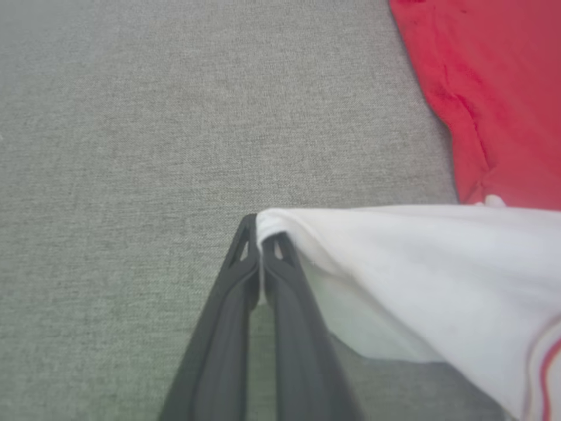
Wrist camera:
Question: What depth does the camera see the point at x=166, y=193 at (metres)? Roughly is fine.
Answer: 0.14 meters

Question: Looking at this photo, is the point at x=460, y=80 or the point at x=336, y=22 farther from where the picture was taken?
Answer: the point at x=336, y=22

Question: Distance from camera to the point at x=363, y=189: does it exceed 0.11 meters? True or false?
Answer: true

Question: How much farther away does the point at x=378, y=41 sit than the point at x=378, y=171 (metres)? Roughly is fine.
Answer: 0.04 meters

